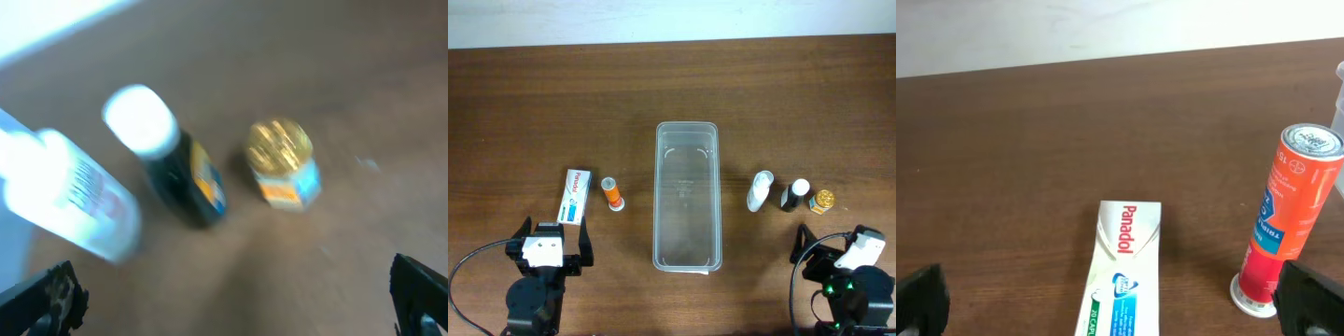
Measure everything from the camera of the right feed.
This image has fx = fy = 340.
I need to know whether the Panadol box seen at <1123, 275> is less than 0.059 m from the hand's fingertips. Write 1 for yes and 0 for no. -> 0
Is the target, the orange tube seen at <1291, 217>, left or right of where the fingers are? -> right
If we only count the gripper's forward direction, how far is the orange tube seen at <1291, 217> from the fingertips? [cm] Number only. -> 6.8
